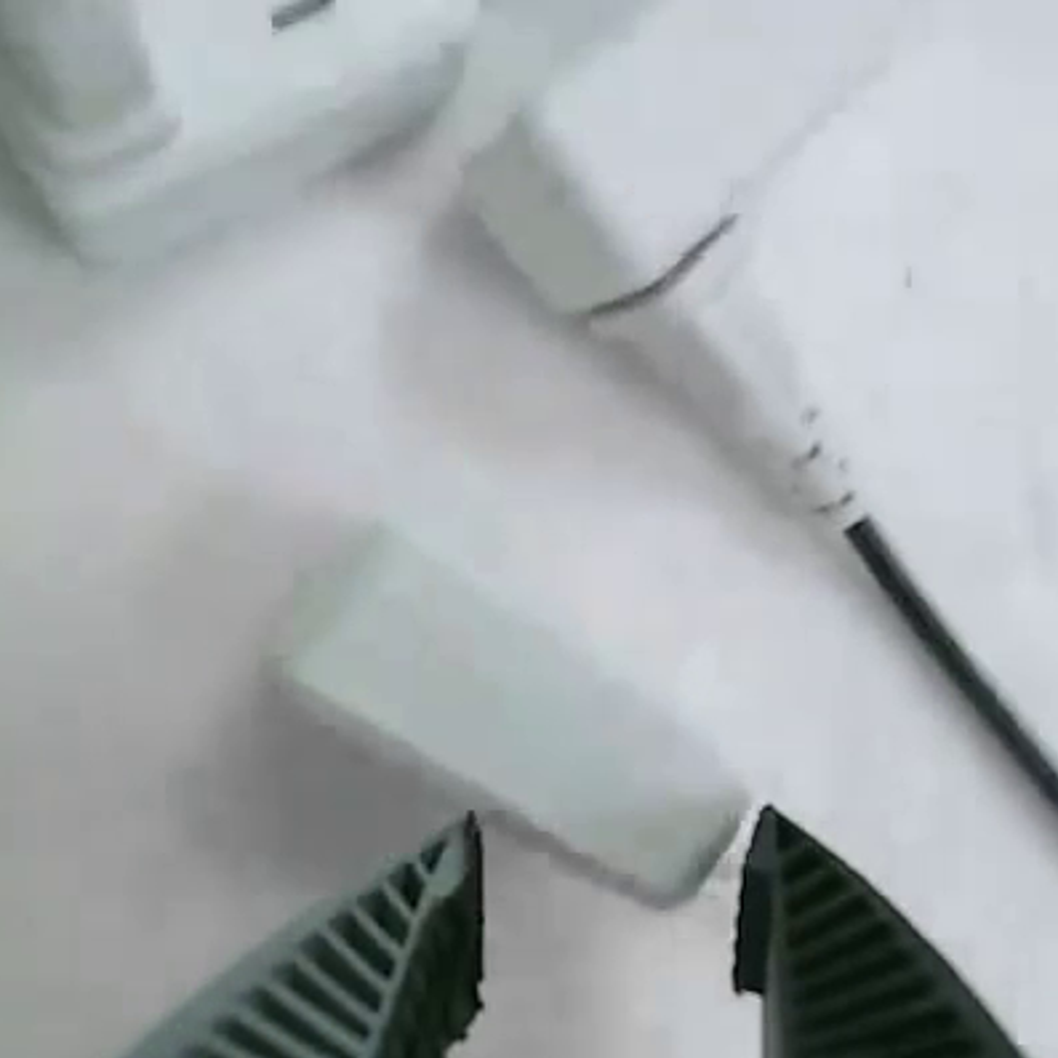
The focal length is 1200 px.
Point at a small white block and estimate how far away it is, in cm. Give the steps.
Location: (499, 699)
Endpoints: (308, 591), (731, 839)
Apparent size = sqrt((731 - 308)^2 + (839 - 591)^2) = 490 px
True size: about 5.6 cm
Distance from the camera = focal length * true size / apparent size = 1200 * 5.6 / 490 = 13.7 cm
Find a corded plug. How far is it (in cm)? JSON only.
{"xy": [630, 187], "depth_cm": 11.8}
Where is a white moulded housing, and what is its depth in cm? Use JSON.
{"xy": [179, 110], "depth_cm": 11.1}
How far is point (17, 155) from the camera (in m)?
0.123
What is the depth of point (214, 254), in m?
0.135
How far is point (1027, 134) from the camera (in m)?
0.149
